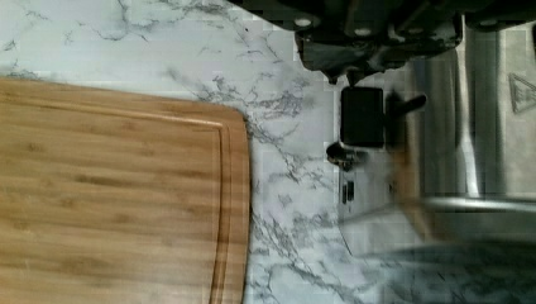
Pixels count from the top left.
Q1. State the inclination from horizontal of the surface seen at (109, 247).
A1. Approximately 0 deg.

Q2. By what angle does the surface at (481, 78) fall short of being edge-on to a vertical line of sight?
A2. Approximately 73 deg.

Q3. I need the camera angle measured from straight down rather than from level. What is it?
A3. Approximately 16 deg.

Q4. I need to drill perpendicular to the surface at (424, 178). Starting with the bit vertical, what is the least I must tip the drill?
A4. Approximately 60 deg.

